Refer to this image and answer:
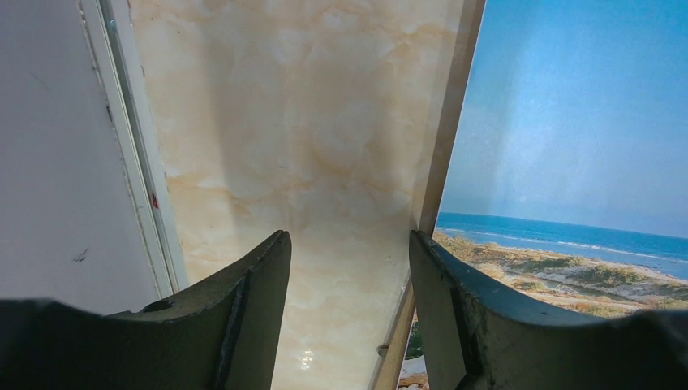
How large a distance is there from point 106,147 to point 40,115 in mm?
41

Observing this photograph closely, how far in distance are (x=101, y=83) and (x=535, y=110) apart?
212 millimetres

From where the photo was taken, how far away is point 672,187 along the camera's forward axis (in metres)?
0.12

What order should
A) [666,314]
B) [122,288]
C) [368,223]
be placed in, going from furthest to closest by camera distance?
[122,288]
[368,223]
[666,314]

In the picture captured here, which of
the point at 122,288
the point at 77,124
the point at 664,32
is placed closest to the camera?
the point at 664,32

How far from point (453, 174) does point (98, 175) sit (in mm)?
189

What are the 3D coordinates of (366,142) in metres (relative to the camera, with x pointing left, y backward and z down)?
(-0.006, -0.133, -0.020)

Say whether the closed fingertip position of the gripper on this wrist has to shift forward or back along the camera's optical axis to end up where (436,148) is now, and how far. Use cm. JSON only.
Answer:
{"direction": "back", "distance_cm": 1.9}

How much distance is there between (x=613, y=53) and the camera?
10.9cm

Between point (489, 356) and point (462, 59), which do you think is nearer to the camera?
point (489, 356)

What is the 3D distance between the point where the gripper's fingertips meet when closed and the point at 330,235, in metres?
0.01

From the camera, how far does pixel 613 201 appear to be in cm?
12.8

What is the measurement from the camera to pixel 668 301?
0.472 ft

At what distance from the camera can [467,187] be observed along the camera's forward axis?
13.5cm

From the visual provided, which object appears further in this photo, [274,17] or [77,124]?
[77,124]

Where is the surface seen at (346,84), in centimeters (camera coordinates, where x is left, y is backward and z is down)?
(0.1, -12.5, -3.9)

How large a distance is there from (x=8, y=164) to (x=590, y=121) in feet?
0.75

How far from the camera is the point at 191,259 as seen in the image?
0.17 metres

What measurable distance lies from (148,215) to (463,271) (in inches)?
8.09

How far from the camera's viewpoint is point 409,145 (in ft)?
0.43

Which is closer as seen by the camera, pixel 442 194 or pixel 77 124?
pixel 442 194

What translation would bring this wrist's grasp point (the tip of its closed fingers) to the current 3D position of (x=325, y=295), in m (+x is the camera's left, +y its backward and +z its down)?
(0.012, -0.023, 0.030)

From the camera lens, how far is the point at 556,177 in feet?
0.42

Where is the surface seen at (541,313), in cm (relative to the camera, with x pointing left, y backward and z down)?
(-3.7, -6.7, 2.3)

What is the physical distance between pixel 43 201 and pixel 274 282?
13.0 cm

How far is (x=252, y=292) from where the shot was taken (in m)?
0.09

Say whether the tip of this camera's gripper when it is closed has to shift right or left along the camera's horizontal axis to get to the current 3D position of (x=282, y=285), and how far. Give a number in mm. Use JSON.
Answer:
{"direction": "left", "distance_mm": 25}
